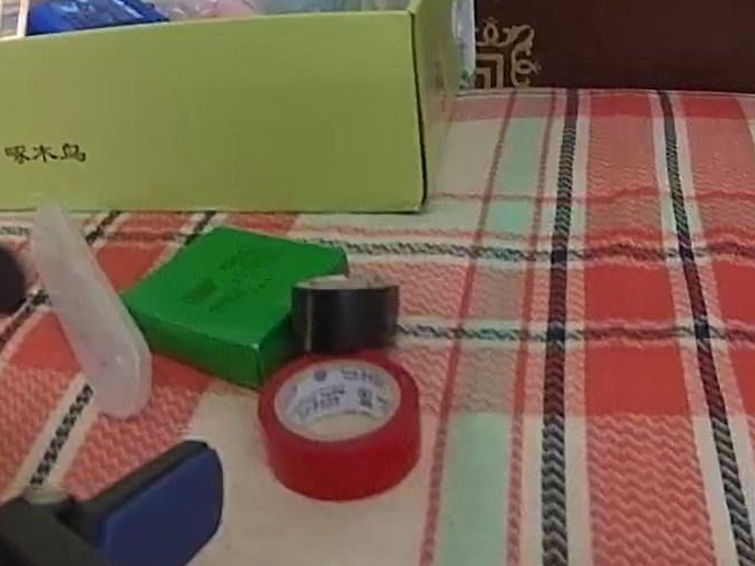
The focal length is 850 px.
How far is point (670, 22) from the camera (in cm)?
47.4
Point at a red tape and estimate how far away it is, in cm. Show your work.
Pixel: (344, 417)
Opposite edges: (262, 432), (419, 422)
Size in pixels = √((419 − 262)² + (432 − 422)²) = 157 px
True size ≈ 4.5 cm
Depth = focal length × true size ÷ size in pixels = 850 × 4.5 ÷ 157 = 24.4 cm
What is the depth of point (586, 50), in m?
0.488
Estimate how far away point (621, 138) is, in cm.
41.1
